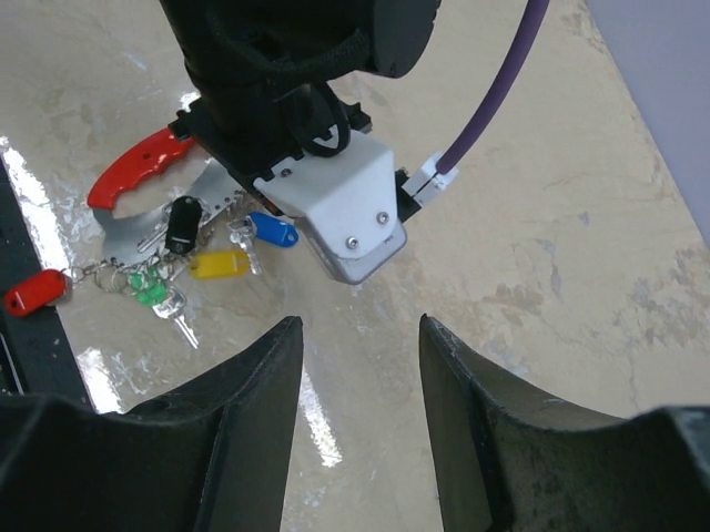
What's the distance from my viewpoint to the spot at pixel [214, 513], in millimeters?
Roughly 68 mm

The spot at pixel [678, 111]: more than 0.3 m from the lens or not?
Yes

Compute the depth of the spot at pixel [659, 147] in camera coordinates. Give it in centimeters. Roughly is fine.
Roughly 58 cm

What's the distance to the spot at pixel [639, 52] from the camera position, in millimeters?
Roughly 566 mm

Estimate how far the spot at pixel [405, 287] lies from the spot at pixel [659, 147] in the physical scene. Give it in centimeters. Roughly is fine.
Roughly 44 cm

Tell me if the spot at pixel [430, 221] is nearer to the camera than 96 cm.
Yes

